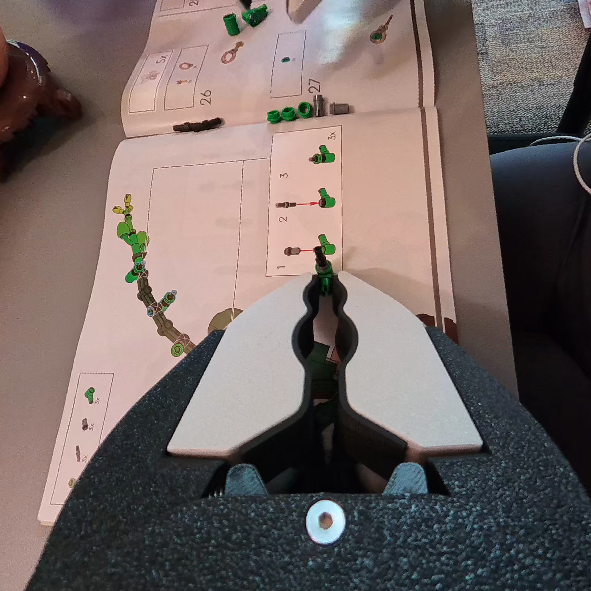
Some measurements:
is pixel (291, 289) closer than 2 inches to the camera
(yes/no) no
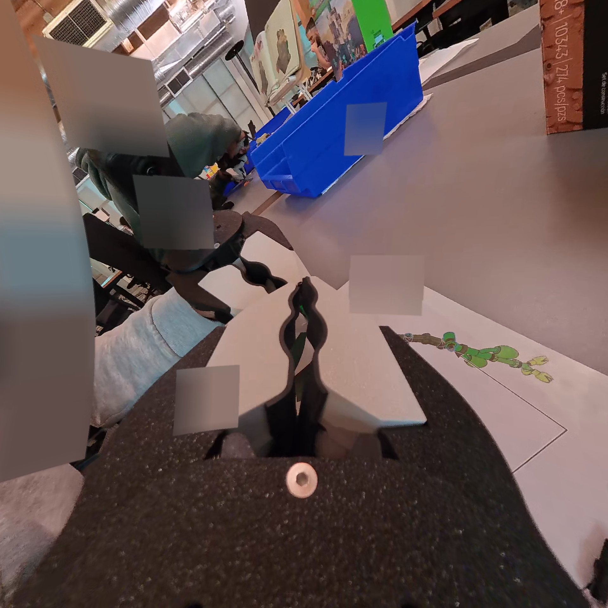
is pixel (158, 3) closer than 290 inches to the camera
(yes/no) yes
